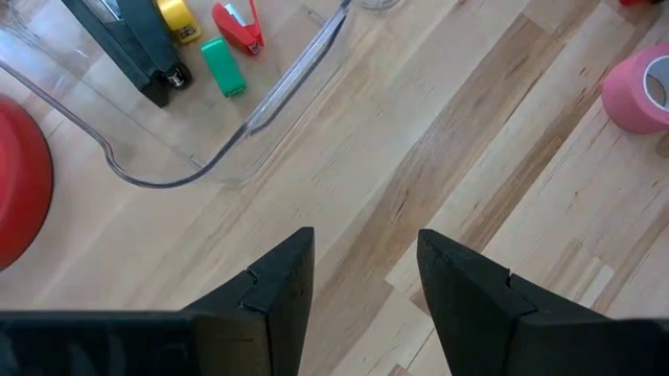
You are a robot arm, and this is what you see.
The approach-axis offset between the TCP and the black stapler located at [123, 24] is 149 millimetres.
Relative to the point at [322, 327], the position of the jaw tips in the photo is higher.
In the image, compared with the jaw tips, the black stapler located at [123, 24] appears higher.
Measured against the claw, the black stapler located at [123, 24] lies left.
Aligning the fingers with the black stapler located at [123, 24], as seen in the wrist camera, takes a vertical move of 83 millimetres up.
